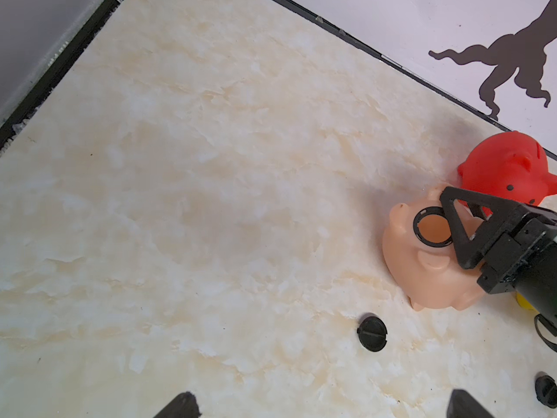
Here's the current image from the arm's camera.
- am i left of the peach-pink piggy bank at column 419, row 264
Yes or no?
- Yes
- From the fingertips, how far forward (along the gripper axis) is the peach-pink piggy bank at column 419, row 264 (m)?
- 0.197 m
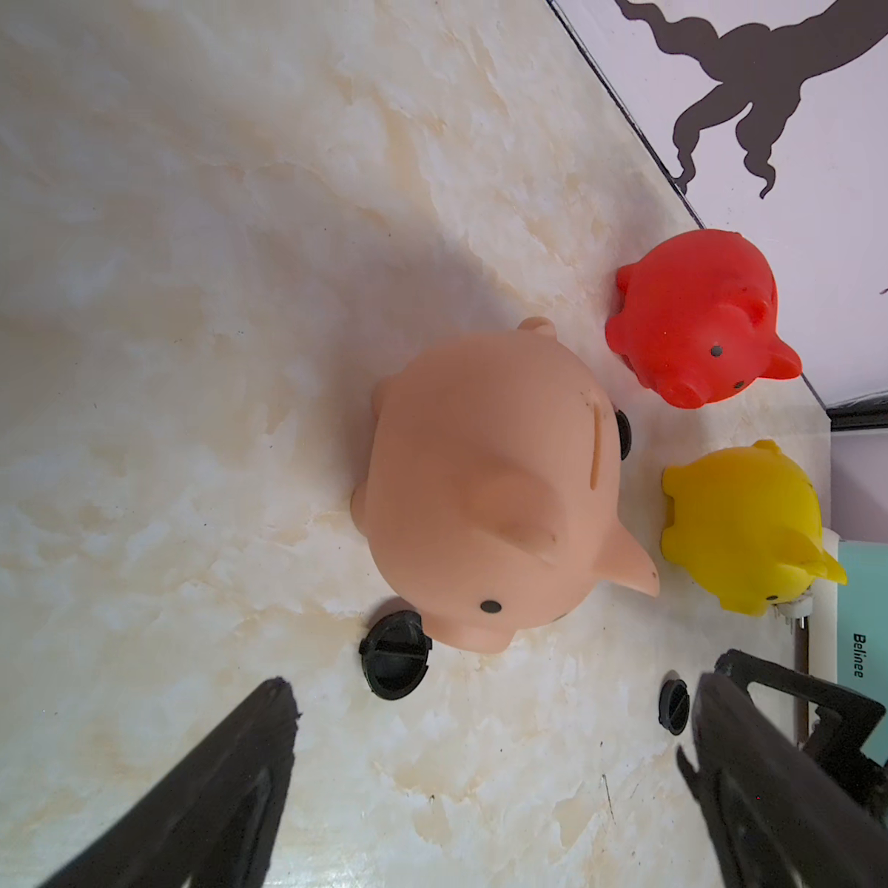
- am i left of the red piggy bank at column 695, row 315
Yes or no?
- Yes
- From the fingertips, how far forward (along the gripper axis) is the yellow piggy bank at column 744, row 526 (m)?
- 0.222 m
